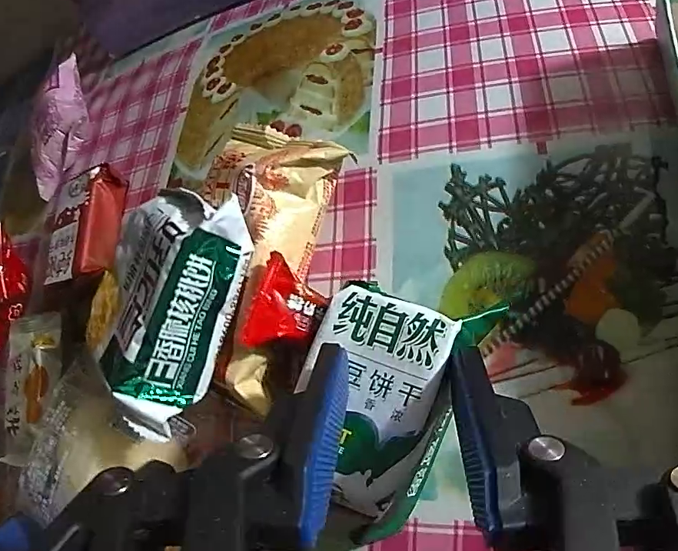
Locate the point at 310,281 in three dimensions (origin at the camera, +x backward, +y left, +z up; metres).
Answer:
(-0.174, 0.011, -0.002)

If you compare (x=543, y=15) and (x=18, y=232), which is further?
(x=18, y=232)

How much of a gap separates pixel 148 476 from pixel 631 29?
0.703ft

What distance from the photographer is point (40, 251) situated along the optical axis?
0.28 meters

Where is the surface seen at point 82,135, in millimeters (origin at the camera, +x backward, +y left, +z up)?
(-272, 174, 88)

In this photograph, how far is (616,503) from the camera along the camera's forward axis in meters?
0.06

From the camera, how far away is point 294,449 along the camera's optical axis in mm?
82

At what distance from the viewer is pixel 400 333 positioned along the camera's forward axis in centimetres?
11.9

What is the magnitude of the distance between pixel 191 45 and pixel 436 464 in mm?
275

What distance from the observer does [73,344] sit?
0.23m

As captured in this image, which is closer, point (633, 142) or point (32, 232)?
point (633, 142)

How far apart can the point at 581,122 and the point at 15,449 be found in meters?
0.32

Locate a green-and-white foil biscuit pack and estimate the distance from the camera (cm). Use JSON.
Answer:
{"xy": [386, 383], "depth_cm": 11.7}

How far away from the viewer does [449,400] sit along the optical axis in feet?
0.38

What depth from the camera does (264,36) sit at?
23.6cm

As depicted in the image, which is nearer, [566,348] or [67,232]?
[566,348]

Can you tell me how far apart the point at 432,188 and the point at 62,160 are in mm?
248

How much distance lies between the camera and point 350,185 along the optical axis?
0.18 meters
